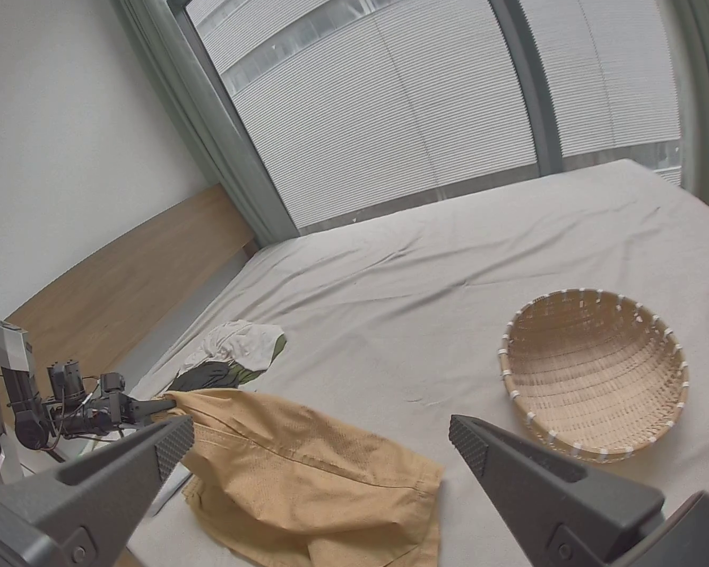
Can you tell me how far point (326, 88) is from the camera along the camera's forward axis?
1.15m

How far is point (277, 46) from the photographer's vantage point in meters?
1.07

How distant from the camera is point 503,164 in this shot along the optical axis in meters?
1.16

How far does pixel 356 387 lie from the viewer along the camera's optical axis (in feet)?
1.72

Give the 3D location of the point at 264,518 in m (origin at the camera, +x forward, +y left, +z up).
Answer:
(0.300, 0.117, -0.332)

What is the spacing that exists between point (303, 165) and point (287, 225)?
350mm

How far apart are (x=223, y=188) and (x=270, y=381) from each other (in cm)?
127.5

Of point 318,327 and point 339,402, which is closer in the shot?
point 339,402

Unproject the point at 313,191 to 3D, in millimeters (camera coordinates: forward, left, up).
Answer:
(1471, 219, 513)

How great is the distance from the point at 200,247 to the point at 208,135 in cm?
61.7

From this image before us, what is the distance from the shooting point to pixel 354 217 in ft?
4.88

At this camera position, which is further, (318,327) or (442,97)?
(442,97)

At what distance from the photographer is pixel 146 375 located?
2.787 ft

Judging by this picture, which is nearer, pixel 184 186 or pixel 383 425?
pixel 383 425

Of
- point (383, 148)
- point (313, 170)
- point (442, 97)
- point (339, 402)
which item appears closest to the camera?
point (339, 402)

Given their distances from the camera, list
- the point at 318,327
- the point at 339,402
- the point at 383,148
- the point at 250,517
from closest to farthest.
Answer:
1. the point at 250,517
2. the point at 339,402
3. the point at 318,327
4. the point at 383,148

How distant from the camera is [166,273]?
3.469 feet

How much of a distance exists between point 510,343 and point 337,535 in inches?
13.99

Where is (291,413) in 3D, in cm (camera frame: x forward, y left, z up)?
(41.2, 9.8, -21.1)

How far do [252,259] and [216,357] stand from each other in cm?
90.2

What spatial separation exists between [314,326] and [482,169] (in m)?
1.07

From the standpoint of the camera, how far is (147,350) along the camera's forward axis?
95.3 cm

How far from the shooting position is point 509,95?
988 millimetres
